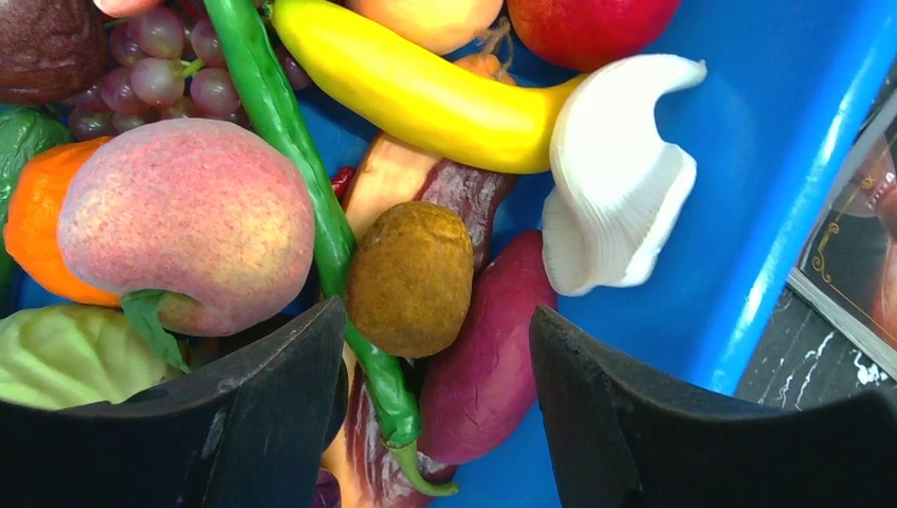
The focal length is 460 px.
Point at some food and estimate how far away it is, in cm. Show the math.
Location: (581, 32)
Opposite edges: (519, 35), (658, 35)
Span in pixels = 658 − 519 = 139 px
Actual span ≈ 5.6 cm
Distance from the camera = focal length × actual span ÷ span in pixels = 460 × 5.6 ÷ 139 = 18.5 cm
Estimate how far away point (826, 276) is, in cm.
25.7
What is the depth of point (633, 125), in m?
0.164
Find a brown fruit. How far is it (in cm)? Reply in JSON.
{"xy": [51, 29], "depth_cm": 14.1}
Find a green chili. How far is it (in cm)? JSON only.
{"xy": [253, 66], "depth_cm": 16.4}
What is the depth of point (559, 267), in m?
0.194
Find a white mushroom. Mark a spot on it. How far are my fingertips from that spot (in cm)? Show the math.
Where the fingertips would meet: pixel (434, 316), depth ≈ 14.9 cm
White mushroom: pixel (624, 174), depth ≈ 16.2 cm
Forward = object depth − fingertip depth = 16.2 − 14.9 = 1.3 cm
Right of the fingertips ≈ 6.7 cm
Down from the fingertips ≈ -4.9 cm
Total distance = √(forward² + right² + down²) = √(1.3² + 6.7² + (-4.9)²) = 8.4 cm
